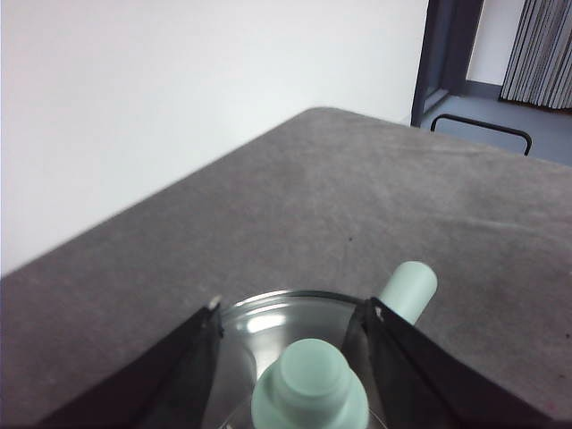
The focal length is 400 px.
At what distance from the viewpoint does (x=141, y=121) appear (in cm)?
54.1

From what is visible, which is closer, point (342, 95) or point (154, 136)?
point (154, 136)

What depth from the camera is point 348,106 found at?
39.84 inches

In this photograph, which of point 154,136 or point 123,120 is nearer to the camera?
point 123,120

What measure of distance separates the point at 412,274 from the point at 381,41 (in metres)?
0.89

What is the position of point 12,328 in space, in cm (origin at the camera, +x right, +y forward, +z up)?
(-27.7, 40.1, -11.2)

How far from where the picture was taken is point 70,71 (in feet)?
1.46

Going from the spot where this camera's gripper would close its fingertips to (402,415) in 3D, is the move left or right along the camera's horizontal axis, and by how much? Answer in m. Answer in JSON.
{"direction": "right", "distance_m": 0.024}

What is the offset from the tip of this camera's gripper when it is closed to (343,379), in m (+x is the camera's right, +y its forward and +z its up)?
(0.020, 0.030, -0.039)

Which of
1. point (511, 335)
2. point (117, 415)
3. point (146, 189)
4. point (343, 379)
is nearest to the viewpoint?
point (117, 415)

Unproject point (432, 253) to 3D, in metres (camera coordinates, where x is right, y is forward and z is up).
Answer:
(0.170, 0.497, -0.047)

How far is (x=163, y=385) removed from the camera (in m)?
0.08

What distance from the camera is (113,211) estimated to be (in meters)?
0.56

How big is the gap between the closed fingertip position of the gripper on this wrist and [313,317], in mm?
126

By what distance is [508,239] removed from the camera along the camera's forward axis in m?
0.52

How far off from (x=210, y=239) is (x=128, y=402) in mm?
446

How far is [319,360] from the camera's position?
16.7cm

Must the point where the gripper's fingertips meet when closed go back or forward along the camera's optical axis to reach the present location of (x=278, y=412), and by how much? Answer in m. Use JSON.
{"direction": "forward", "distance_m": 0.032}

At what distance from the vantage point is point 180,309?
1.382ft

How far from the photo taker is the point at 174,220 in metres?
0.54

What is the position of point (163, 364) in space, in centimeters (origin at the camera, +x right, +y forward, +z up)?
(-2.7, 8.5, -3.1)

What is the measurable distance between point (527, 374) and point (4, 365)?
472 mm

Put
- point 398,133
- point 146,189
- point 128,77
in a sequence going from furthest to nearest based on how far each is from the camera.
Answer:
point 398,133 > point 146,189 > point 128,77

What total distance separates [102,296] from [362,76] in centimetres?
81.6

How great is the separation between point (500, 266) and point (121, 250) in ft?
1.48

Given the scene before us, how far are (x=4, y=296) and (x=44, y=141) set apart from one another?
17.2 cm

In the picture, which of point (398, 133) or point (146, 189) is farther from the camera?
point (398, 133)
